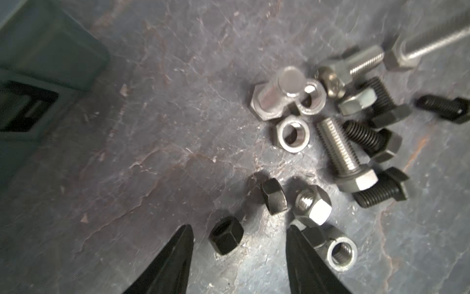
Using only one horizontal arrow key, which one, right or left, walks a crosshair from the silver screw at 356,177 onto the black nut at 226,235? Left
Spin the picture a full turn in its own plane. Which side of the black nut at 226,235 is the silver screw at 356,177 on then, left or right? Right
Were the photo printed and hung upside down on a wall, which of the silver screw at 356,177 or the black nut at 226,235 would be seen nearer the floor? The silver screw
Which has less clearance from the photo's bottom edge, the black nut at 226,235 or the silver screw at 356,177? The black nut
